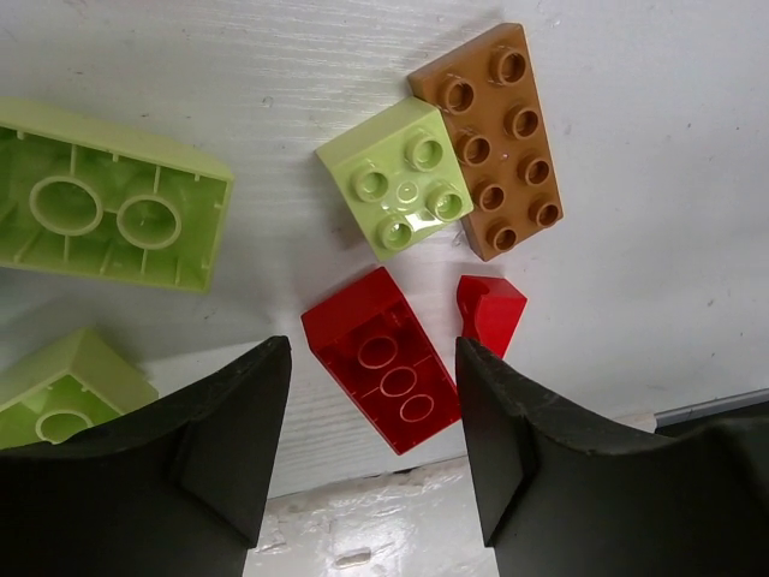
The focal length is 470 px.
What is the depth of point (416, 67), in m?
0.128
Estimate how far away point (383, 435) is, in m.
0.167
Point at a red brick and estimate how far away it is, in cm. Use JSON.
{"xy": [382, 375], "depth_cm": 15.3}
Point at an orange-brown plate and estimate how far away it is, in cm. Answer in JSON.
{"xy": [494, 137], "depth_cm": 13.5}
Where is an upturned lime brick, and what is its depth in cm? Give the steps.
Pixel: (108, 213)
Opposite edges: (99, 276), (118, 125)
Size in the image = sqrt((118 - 99)^2 + (276 - 125)^2) = 152 px
True size ≈ 3.5 cm
Distance = focal length * true size / size in the image = 470 * 3.5 / 152 = 10.8 cm
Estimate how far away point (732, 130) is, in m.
0.174
